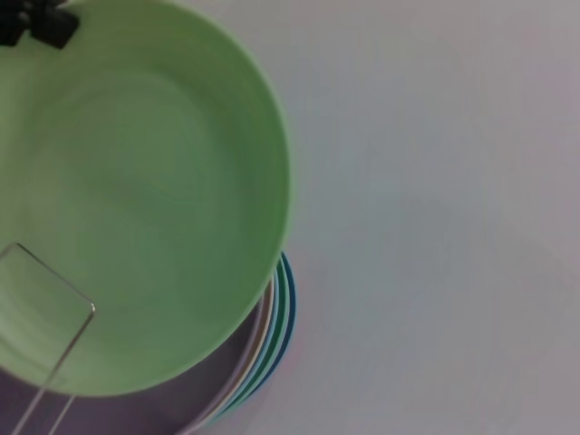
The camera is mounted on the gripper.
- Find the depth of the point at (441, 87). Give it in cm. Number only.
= 56.1
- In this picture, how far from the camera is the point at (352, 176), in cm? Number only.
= 55.7
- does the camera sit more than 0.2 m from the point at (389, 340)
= yep
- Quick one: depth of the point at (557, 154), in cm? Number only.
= 53.3
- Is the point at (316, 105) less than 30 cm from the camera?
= nope
